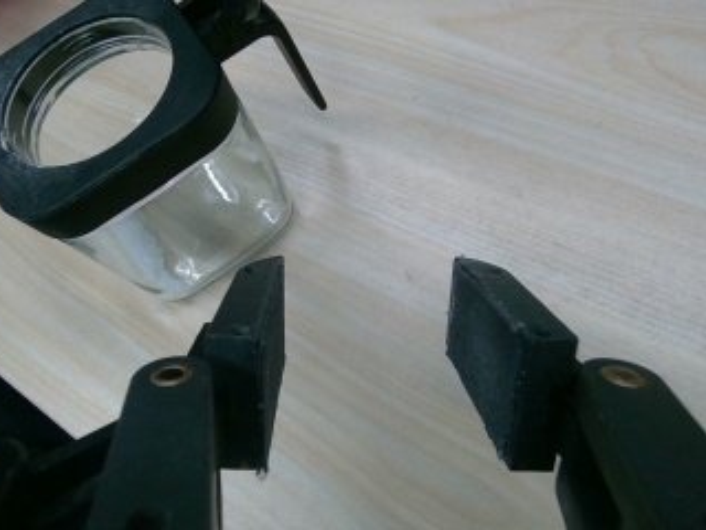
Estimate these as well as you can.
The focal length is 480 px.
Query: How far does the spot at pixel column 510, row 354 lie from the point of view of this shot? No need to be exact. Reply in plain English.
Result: The spot at pixel column 510, row 354 lies at roughly 8 centimetres from the camera.
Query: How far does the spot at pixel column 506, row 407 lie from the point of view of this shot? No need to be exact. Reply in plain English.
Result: The spot at pixel column 506, row 407 lies at roughly 8 centimetres from the camera.
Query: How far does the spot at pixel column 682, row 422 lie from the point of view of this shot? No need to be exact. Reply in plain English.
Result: The spot at pixel column 682, row 422 lies at roughly 6 centimetres from the camera.
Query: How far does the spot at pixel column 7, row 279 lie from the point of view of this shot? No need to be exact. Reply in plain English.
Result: The spot at pixel column 7, row 279 lies at roughly 22 centimetres from the camera.
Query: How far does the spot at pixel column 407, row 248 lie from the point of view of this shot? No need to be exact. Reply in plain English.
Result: The spot at pixel column 407, row 248 lies at roughly 19 centimetres from the camera.
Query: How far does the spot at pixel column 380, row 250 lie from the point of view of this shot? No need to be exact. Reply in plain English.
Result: The spot at pixel column 380, row 250 lies at roughly 19 centimetres from the camera.
